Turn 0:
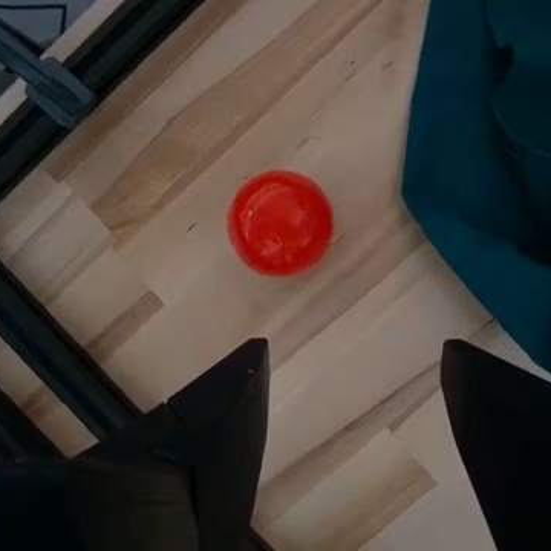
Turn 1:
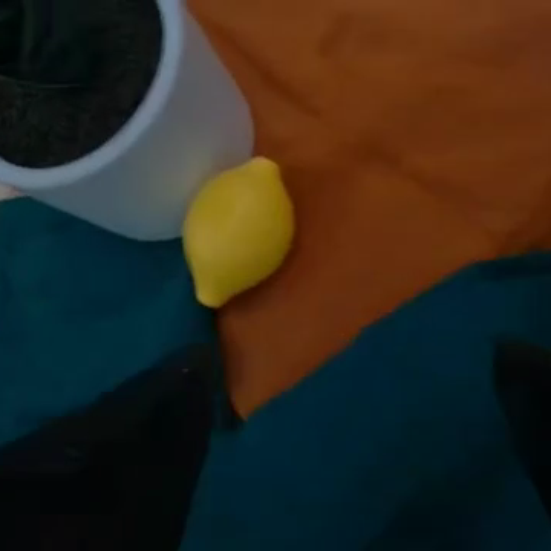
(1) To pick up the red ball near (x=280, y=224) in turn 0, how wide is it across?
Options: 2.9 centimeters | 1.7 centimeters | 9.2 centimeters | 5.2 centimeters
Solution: 5.2 centimeters
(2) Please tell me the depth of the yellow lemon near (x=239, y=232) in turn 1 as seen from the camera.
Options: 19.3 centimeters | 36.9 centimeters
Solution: 19.3 centimeters
